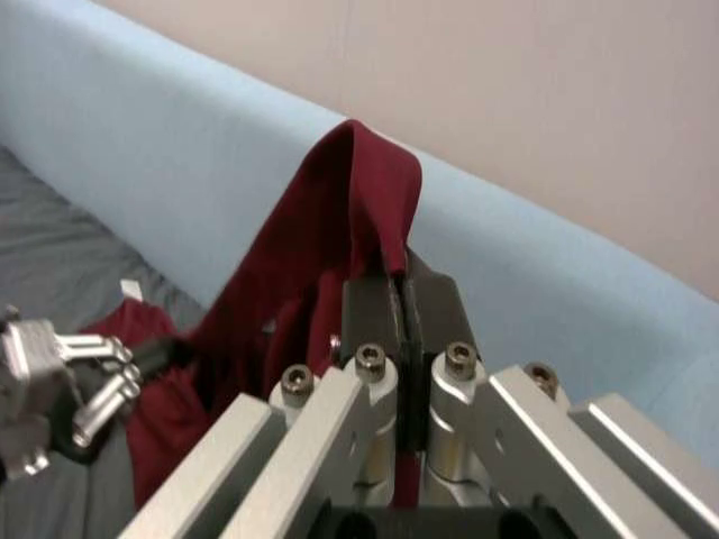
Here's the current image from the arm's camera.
distance camera to the spot at (x=640, y=45) ... 0.46 m.
range to the spot at (x=593, y=69) ... 0.49 m.
the spot at (x=569, y=263) z distance from camera ... 0.47 m.
farthest of the spot at (x=535, y=245) and the spot at (x=357, y=98) ... The spot at (x=357, y=98).
Euclidean distance the spot at (x=640, y=45) to the spot at (x=593, y=69) ... 0.05 m.
lens-to-spot at (x=513, y=299) distance ... 0.50 m.
straight-line distance the spot at (x=663, y=235) to the spot at (x=513, y=299) ... 0.22 m.
d(the spot at (x=569, y=263), the spot at (x=535, y=245)) ... 0.04 m.
